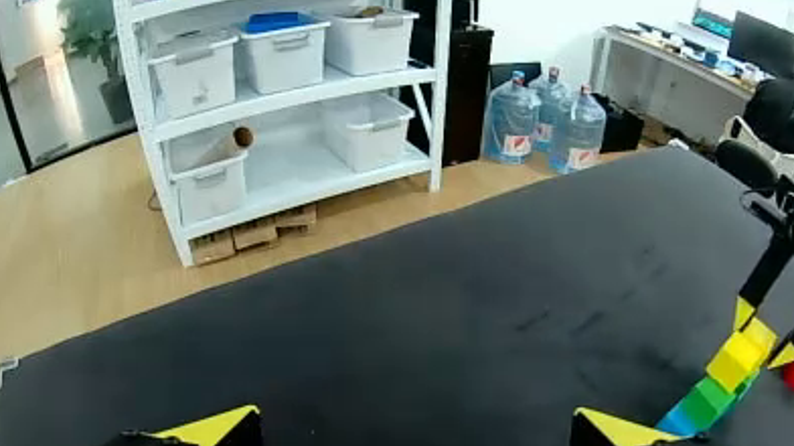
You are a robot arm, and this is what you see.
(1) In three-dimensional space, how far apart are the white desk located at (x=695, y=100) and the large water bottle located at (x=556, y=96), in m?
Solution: 1.47
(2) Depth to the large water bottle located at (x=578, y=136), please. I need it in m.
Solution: 1.93
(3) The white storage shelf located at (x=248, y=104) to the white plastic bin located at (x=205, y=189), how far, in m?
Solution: 0.34
